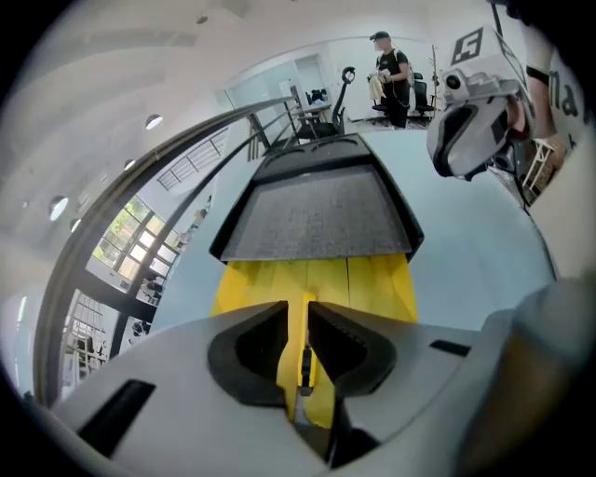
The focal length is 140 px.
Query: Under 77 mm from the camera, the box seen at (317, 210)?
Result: no
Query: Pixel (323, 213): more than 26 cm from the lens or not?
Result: no
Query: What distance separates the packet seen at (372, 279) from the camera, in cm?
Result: About 14.3 cm.
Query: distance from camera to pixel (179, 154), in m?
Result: 0.418 m or so.
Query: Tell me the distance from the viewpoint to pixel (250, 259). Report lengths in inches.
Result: I'd estimate 5.6 in.
